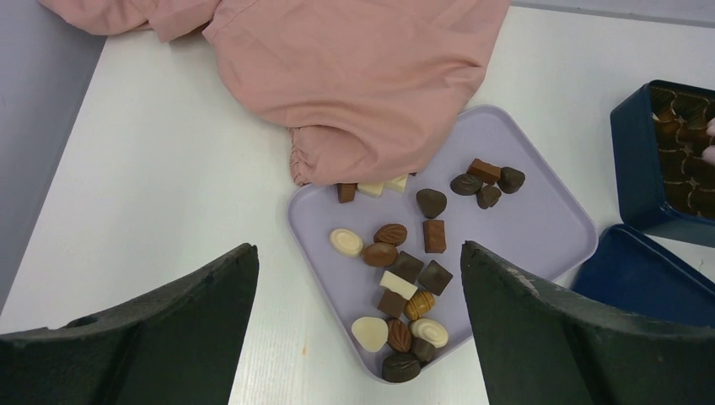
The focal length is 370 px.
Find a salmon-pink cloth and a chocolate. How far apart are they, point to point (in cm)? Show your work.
Salmon-pink cloth: pixel (358, 71), depth: about 41.7 cm
Chocolate: pixel (430, 197), depth: about 39.4 cm
Offset across the image: about 16.5 cm
Depth offset = 41.7 - 39.4 = 2.3 cm
Total distance = sqrt(offset across the image^2 + depth offset^2) = sqrt(16.5^2 + 2.3^2) = 16.7 cm
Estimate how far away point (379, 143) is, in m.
0.36
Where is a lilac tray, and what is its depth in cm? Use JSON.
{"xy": [537, 229], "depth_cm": 41.6}
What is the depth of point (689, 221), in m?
0.38
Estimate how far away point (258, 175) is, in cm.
40.9
